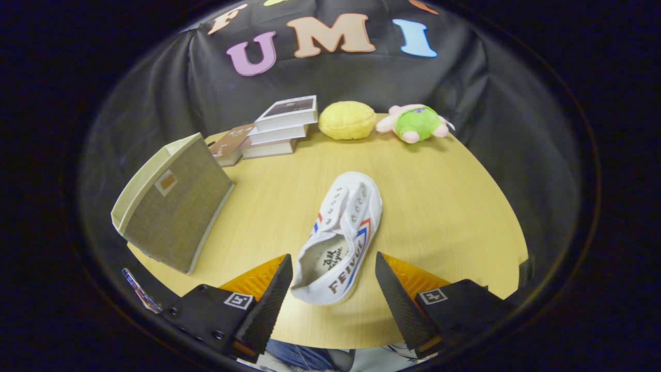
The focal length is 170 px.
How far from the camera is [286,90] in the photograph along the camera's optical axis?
0.69m

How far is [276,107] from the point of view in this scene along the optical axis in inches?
19.76

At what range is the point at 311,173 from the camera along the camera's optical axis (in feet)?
1.23

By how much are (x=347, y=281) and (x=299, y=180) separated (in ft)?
0.86

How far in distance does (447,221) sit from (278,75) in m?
0.95

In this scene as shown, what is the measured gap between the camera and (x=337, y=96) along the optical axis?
27.93 inches

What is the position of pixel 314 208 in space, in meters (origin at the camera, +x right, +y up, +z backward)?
(-0.036, -0.034, -0.300)

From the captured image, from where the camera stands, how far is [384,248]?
0.23 metres

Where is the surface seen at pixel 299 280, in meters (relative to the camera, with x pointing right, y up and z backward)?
(-0.040, -0.114, -0.166)

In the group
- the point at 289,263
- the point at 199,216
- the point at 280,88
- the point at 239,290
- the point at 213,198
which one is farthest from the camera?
the point at 280,88

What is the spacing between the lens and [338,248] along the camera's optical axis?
21.7 centimetres

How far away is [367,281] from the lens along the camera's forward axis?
199mm

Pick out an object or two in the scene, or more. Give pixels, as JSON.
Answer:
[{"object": "white shoe", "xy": [340, 238]}]

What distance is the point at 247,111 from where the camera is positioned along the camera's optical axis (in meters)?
0.77

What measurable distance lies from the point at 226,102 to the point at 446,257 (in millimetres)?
1175

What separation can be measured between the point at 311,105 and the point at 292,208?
35.9cm

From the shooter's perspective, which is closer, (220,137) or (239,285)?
(239,285)

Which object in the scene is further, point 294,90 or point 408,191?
point 294,90
